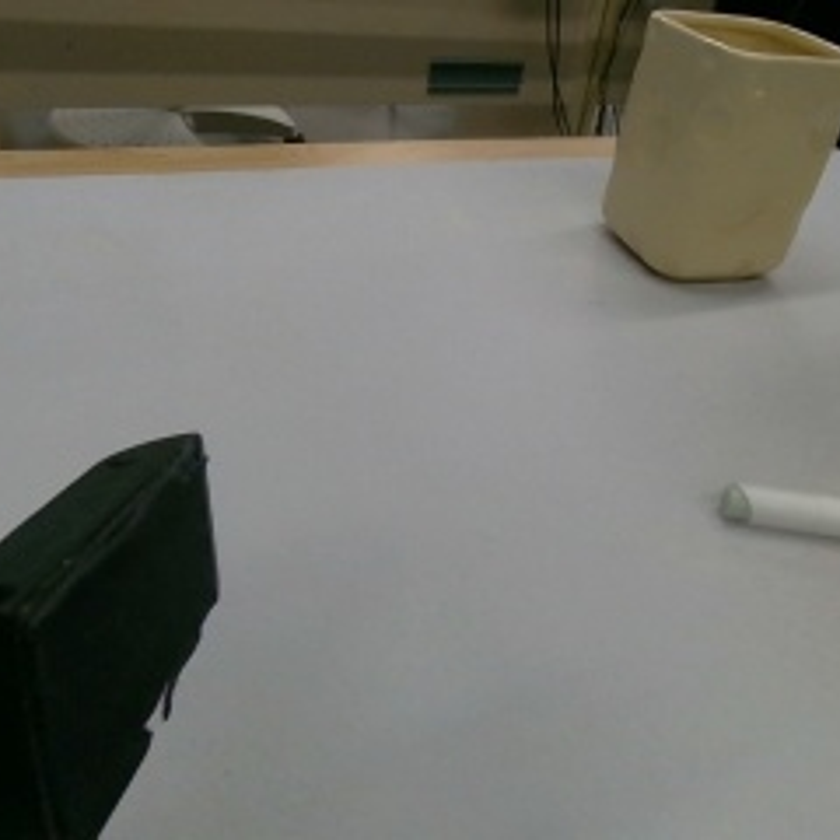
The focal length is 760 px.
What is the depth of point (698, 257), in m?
0.363
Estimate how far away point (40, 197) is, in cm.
36.3
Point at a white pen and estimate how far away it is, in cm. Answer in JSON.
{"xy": [757, 505], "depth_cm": 24.1}
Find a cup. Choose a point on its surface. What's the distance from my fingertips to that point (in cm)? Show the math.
Where the fingertips would meet: at (532, 463), depth ≈ 11.2 cm
Cup: at (743, 89), depth ≈ 31.4 cm
Ahead = object depth - fingertip depth = 31.4 - 11.2 = 20.2 cm
Right of the fingertips ≈ 10.8 cm
Down from the fingertips ≈ -14.4 cm
Straight-line distance = √(ahead² + right² + down²) = √(20.2² + 10.8² + (-14.4)²) = 27.1 cm
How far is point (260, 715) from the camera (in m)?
0.172
